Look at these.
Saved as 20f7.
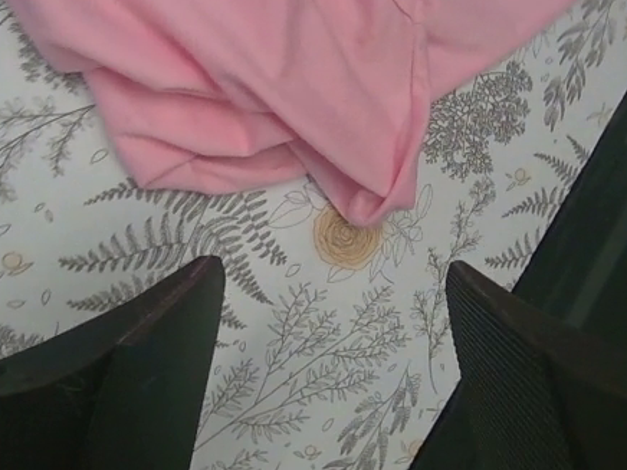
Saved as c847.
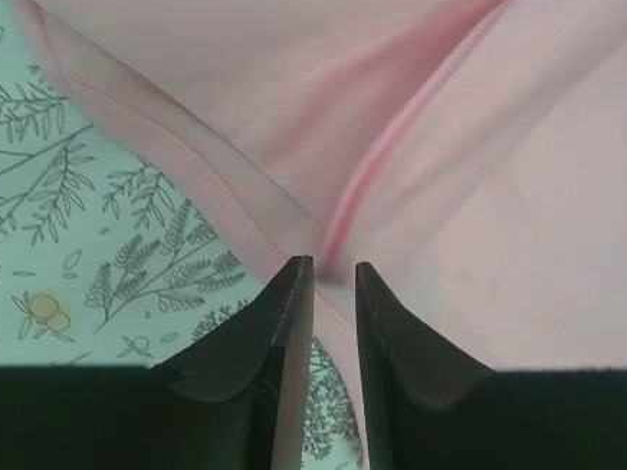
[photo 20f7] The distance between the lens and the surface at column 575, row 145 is 347 millimeters.
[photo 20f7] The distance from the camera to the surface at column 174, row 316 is 109 millimeters.
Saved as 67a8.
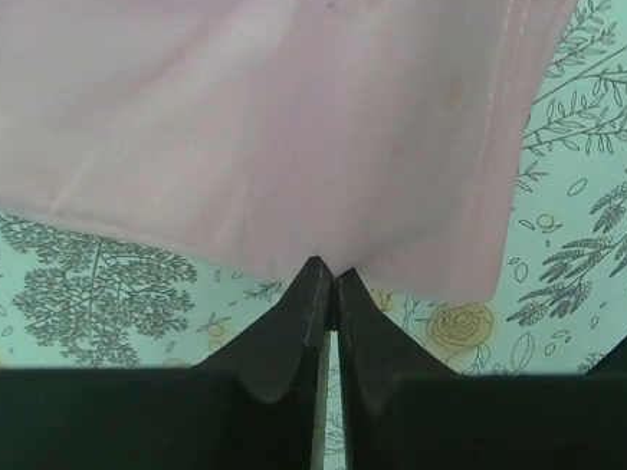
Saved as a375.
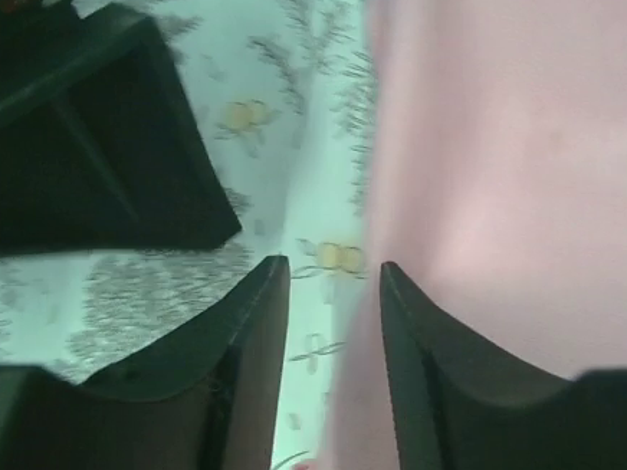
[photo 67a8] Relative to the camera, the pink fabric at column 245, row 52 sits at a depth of 178 millimeters.
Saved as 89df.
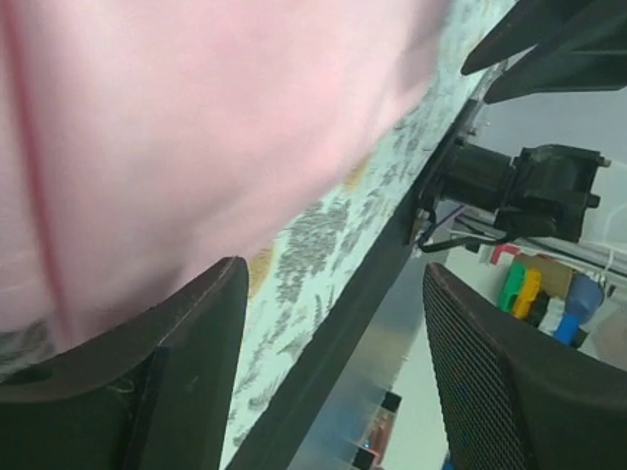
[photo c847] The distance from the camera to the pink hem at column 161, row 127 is 184 millimeters.
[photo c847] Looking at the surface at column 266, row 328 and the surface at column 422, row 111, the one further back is the surface at column 422, row 111.
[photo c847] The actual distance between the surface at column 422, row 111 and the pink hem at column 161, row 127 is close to 85 millimeters.
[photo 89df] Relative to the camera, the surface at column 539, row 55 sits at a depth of 233 millimeters.
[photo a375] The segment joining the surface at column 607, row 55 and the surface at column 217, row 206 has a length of 130 millimeters.
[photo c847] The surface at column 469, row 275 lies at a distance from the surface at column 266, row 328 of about 130 millimeters.
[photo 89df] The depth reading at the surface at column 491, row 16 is 544 millimeters.
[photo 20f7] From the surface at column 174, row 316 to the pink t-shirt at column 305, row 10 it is 187 millimeters.
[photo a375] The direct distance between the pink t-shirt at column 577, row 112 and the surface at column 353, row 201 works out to 78 millimeters.
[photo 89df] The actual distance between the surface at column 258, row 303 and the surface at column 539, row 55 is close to 162 millimeters.
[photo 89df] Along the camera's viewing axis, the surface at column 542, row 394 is 64 millimeters out.
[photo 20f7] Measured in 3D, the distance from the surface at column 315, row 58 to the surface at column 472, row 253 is 151 millimeters.
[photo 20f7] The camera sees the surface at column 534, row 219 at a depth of 344 millimeters.
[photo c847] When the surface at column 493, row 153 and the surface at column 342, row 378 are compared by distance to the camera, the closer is the surface at column 493, row 153.
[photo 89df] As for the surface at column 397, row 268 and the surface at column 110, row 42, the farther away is the surface at column 397, row 268.
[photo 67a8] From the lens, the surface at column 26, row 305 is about 245 millimeters away.
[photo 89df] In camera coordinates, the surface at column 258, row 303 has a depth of 249 millimeters.
